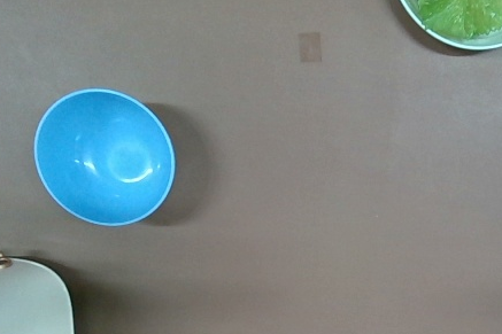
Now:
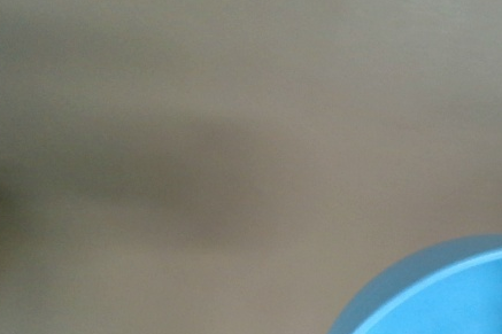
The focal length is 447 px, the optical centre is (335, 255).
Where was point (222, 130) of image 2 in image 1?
[300, 224]
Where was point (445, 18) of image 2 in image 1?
[488, 111]
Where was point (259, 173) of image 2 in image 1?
[334, 261]
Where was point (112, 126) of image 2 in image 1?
[207, 229]
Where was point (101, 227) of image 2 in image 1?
[194, 321]
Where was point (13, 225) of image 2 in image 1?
[120, 323]
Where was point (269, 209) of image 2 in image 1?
[345, 295]
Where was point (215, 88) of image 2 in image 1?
[293, 189]
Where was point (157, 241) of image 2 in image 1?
[243, 332]
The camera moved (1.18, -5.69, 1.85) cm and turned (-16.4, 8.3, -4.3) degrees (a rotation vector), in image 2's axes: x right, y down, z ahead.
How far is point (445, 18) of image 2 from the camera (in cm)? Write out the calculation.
Match in image 1: (488, 111)
Lens distortion: small
Corrected for the turn = (488, 111) rotated by (16.4, -8.3, 4.3) degrees = (451, -27)
Disparity in y = -27 - 18 = -45 px
Pixels from centre = -27 - 255 = -282 px
Depth = (focal length × move down - pixels from centre × move ahead) / disparity = (447 × (-5.69) - (-282) × 1.85) / (-45) = (-2543.43 - (-521.7)) / (-45) = -2021.73 / (-45) = 44.9 cm
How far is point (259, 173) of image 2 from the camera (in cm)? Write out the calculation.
Match in image 1: (334, 261)
Lens distortion: small
Corrected for the turn = (334, 261) rotated by (16.4, -8.3, 4.3) degrees = (272, 127)
Disparity in y = 127 - 173 = -46 px
Pixels from centre = 127 - 255 = -128 px
Depth = (focal length × move down - pixels from centre × move ahead) / disparity = (447 × (-5.69) - (-128) × 1.85) / (-46) = (-2543.43 - (-236.8)) / (-46) = -2306.63 / (-46) = 50.1 cm
